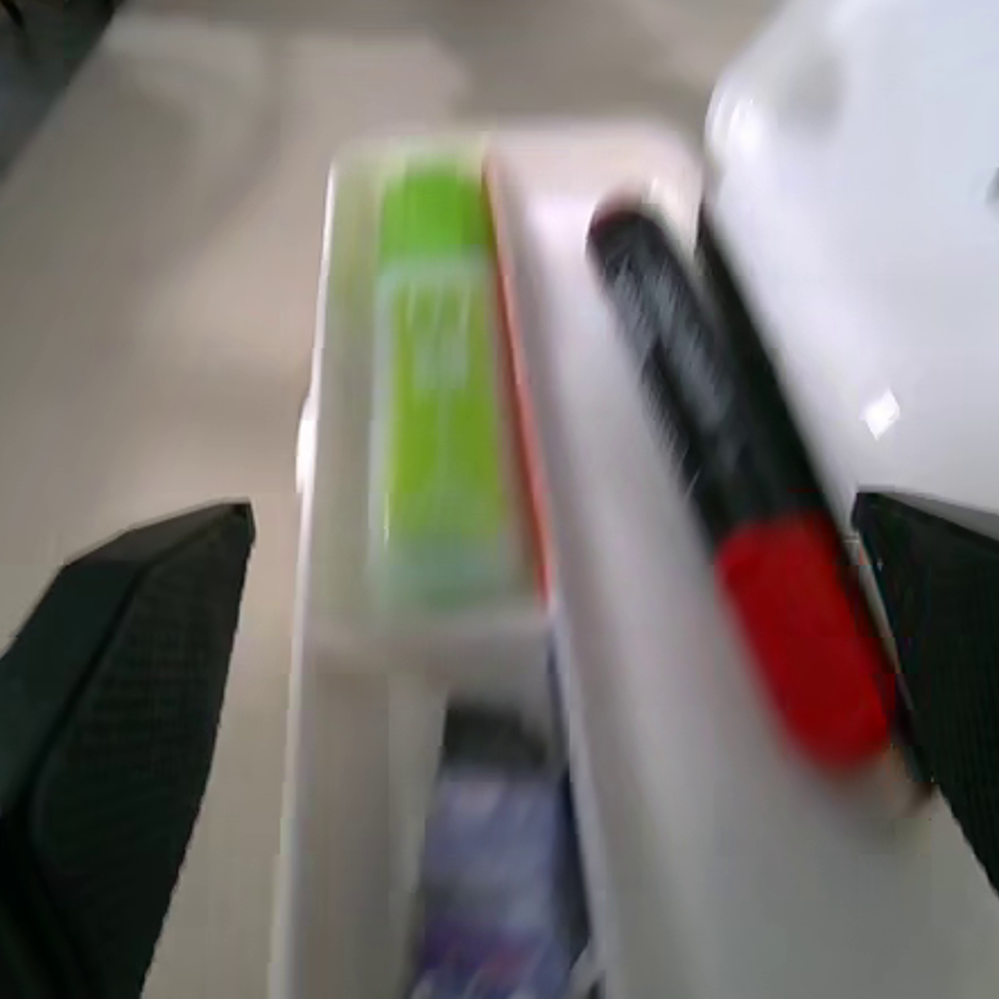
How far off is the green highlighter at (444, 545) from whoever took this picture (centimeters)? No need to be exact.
~14 centimeters
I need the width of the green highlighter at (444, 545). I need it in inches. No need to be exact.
~1 inch
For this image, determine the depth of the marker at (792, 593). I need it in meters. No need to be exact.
~0.12 meters
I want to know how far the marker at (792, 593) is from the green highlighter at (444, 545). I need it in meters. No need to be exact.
~0.05 meters
